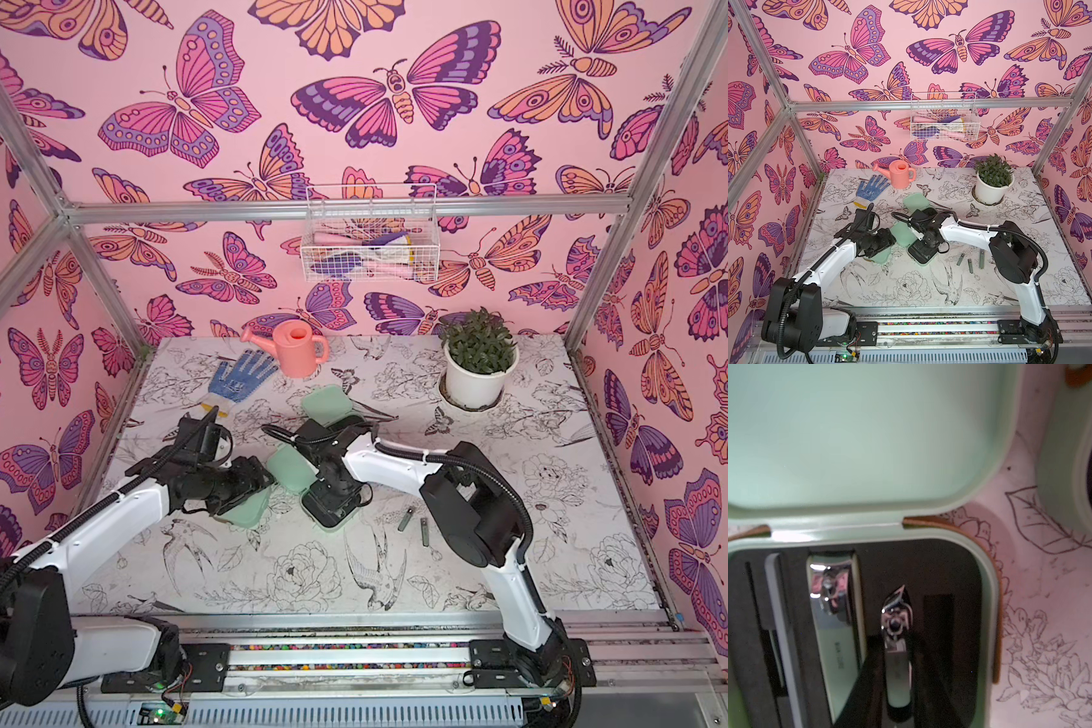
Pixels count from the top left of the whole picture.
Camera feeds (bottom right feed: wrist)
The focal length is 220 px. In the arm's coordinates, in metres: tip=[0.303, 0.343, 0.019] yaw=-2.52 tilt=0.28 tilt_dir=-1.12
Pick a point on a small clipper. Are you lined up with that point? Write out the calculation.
Small clipper: at (895, 625)
Going straight down, the gripper lands at: (899, 642)
Gap right in the picture ~ -0.002 m
Gap up in the picture ~ 0.018 m
Picture right, in the arm's axes = (cos(yaw), sin(yaw)) = (cos(-2.52), sin(-2.52)) = (-0.813, -0.582)
Picture up, in the arm's axes = (-sin(yaw), cos(yaw)) = (0.582, -0.813)
Move = gap right * picture right + gap up * picture up = -0.002 * (-0.813, -0.582) + 0.018 * (0.582, -0.813) = (0.012, -0.013) m
Target = tip + move = (0.303, 0.343) + (0.012, -0.013) = (0.315, 0.330) m
Length of the move = sqrt(0.012**2 + (-0.013)**2) = 0.018 m
Lined up (within 0.02 m)? 0.018 < 0.02, so yes
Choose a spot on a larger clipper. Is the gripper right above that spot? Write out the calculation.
Larger clipper: at (839, 642)
Going straight down, the gripper lands at: (899, 642)
Gap right in the picture ~ -0.024 m
Gap up in the picture ~ 0.011 m
Picture right, in the arm's axes = (cos(yaw), sin(yaw)) = (cos(-2.52), sin(-2.52)) = (-0.813, -0.582)
Picture up, in the arm's axes = (-sin(yaw), cos(yaw)) = (0.582, -0.813)
Move = gap right * picture right + gap up * picture up = -0.024 * (-0.813, -0.582) + 0.011 * (0.582, -0.813) = (0.026, 0.005) m
Target = tip + move = (0.303, 0.343) + (0.026, 0.005) = (0.329, 0.348) m
Length of the move = sqrt(0.026**2 + 0.005**2) = 0.026 m
Lined up (within 0.02 m)? 0.026 >= 0.02, so no
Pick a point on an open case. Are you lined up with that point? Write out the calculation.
Open case: at (991, 608)
Going straight down, the gripper lands at: (899, 642)
Gap right in the picture ~ 0.037 m
Gap up in the picture ~ 0.022 m
Picture right, in the arm's axes = (cos(yaw), sin(yaw)) = (cos(-2.52), sin(-2.52)) = (-0.813, -0.582)
Picture up, in the arm's axes = (-sin(yaw), cos(yaw)) = (0.582, -0.813)
Move = gap right * picture right + gap up * picture up = 0.037 * (-0.813, -0.582) + 0.022 * (0.582, -0.813) = (-0.017, -0.039) m
Target = tip + move = (0.303, 0.343) + (-0.017, -0.039) = (0.286, 0.304) m
Length of the move = sqrt((-0.017)**2 + (-0.039)**2) = 0.043 m
Lined up (within 0.02 m)? 0.043 >= 0.02, so no
